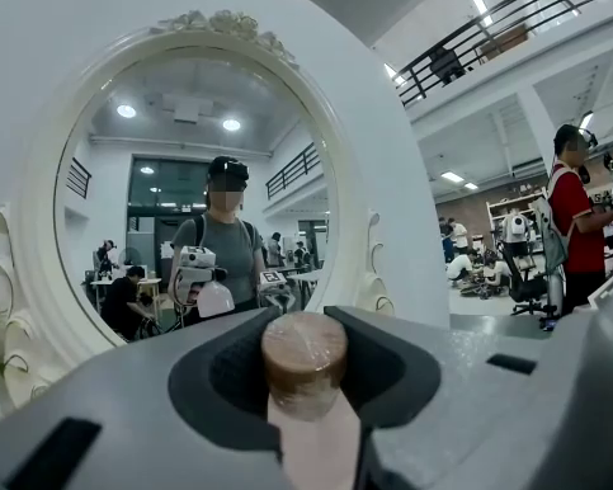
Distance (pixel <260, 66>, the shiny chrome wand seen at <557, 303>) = No shiny chrome wand in this image
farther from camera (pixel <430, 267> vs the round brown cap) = Pixel <430, 267>
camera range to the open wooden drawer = Not in view
